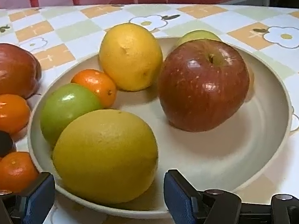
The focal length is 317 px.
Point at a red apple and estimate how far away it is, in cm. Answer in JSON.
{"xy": [203, 85], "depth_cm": 18.7}
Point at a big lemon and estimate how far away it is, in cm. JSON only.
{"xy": [105, 155], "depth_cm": 16.2}
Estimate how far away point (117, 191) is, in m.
0.165
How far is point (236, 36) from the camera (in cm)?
33.4
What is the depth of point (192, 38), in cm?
25.8
